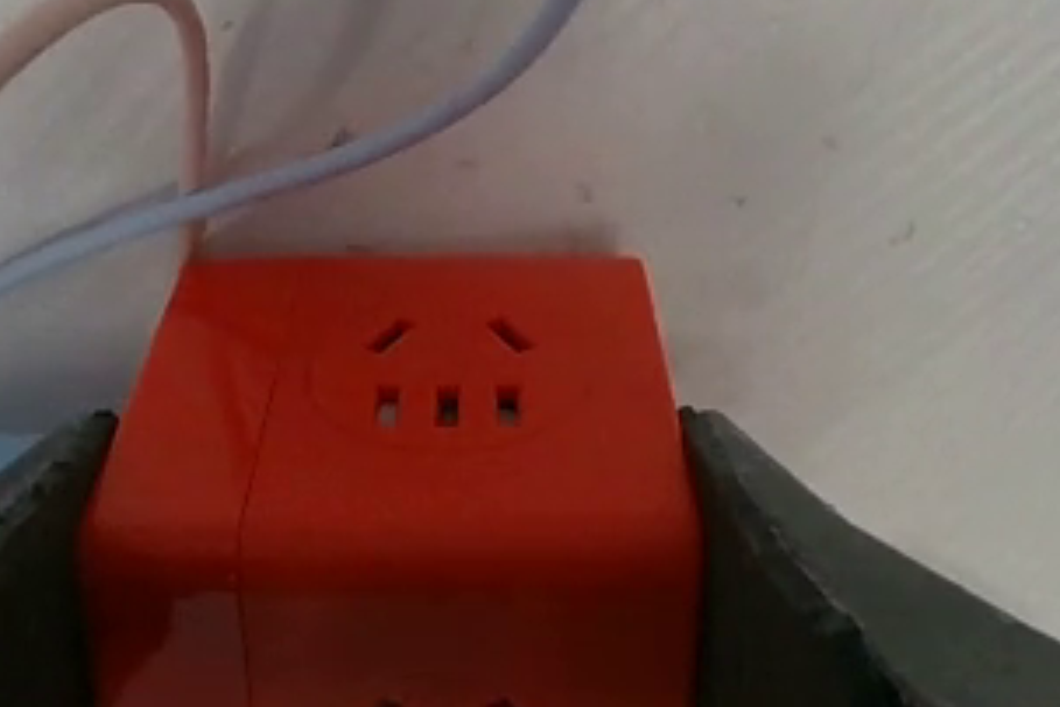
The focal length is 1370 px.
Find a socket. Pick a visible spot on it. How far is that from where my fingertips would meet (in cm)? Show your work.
Where the fingertips would meet: pixel (405, 426), depth ≈ 14.8 cm
Socket: pixel (390, 610), depth ≈ 12.3 cm
Ahead = object depth − fingertip depth = 12.3 − 14.8 = -2.5 cm
Right of the fingertips ≈ 0.0 cm
Down from the fingertips ≈ 1.3 cm
Straight-line distance = √(ahead² + right² + down²) = √((-2.5)² + 0.0² + 1.3²) = 2.8 cm
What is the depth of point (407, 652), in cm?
12.4
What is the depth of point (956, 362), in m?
0.193
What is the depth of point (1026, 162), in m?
0.180
